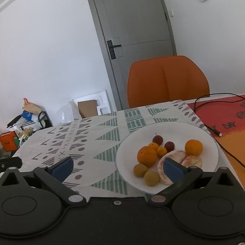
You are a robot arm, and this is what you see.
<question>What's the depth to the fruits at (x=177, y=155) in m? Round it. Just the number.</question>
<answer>0.26</answer>
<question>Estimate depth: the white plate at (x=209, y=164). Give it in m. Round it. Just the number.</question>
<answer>0.21</answer>
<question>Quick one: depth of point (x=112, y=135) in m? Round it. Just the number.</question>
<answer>0.41</answer>
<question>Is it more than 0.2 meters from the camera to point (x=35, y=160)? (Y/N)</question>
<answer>Y.</answer>
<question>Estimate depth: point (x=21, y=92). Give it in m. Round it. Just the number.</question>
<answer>1.66</answer>
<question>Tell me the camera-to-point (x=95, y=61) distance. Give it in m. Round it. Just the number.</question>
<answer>1.55</answer>
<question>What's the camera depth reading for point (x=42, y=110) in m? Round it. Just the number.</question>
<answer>1.77</answer>
